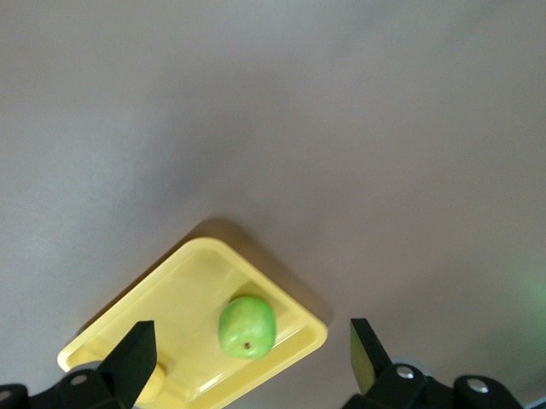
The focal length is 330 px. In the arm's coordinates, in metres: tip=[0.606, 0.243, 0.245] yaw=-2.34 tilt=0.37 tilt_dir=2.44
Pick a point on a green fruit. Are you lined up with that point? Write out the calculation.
Green fruit: at (247, 327)
Where the gripper would land: (257, 157)
Offset right in the image: about -0.018 m
Offset up in the image: about -0.206 m
Image right, in the arm's axes = (cos(yaw), sin(yaw)) = (cos(-2.34), sin(-2.34)) = (-0.696, -0.718)
Image up, in the arm's axes = (-sin(yaw), cos(yaw)) = (0.718, -0.696)
Move = offset right * image right + offset up * image up = -0.018 * (-0.696, -0.718) + (-0.206) * (0.718, -0.696) = (-0.135, 0.156) m
New position = tip + move = (0.606, 0.243) + (-0.135, 0.156) = (0.471, 0.399) m
Length of the move = sqrt((-0.135)^2 + 0.156^2) = 0.206 m
Lined up (within 0.02 m)? 0.206 >= 0.02, so no
